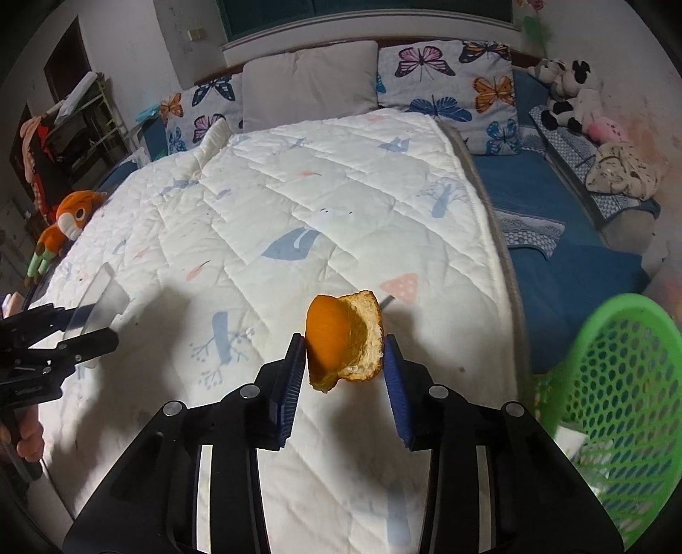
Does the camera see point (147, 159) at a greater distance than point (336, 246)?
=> Yes
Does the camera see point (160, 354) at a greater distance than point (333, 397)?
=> Yes
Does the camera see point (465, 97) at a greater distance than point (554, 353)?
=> Yes
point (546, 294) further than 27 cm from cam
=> Yes
